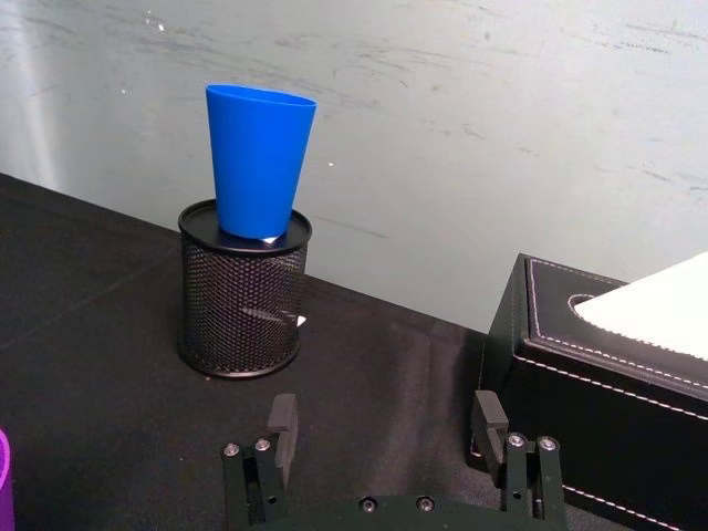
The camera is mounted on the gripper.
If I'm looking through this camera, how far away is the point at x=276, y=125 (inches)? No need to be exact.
About 9 inches
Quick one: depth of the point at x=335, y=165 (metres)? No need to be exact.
About 0.67 metres
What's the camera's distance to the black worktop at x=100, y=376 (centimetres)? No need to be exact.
About 27 centimetres
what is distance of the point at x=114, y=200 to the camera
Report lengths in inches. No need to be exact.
About 34 inches
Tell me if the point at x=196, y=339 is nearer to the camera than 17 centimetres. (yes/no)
No
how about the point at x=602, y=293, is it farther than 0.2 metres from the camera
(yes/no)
Yes
